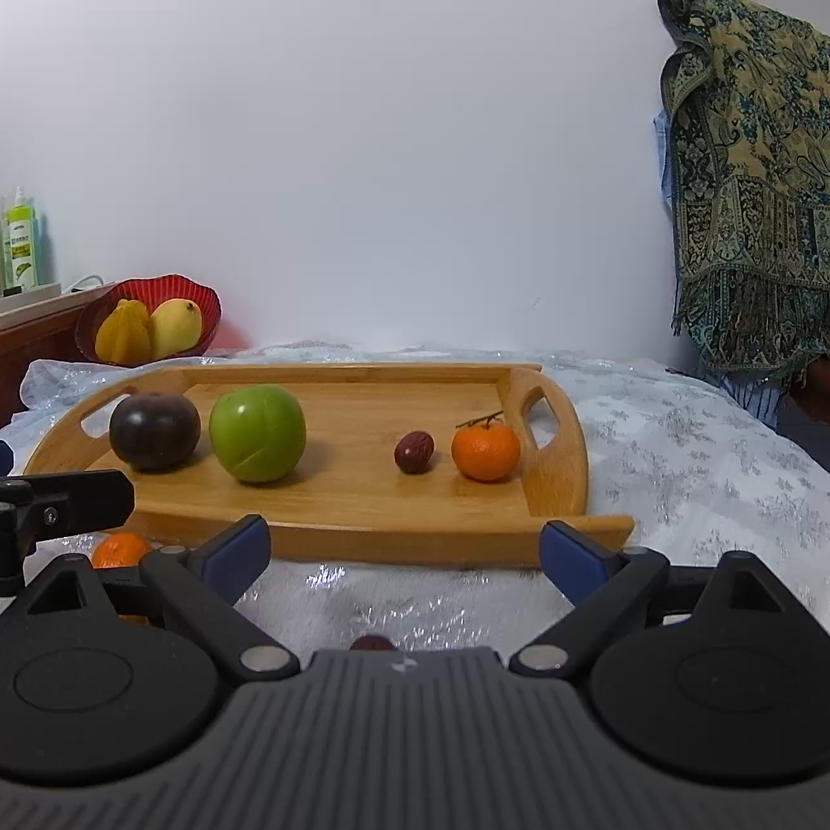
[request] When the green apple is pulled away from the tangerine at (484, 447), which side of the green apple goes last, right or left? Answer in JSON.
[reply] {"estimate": "right"}
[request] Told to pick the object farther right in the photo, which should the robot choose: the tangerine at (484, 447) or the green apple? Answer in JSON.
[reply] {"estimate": "the tangerine"}
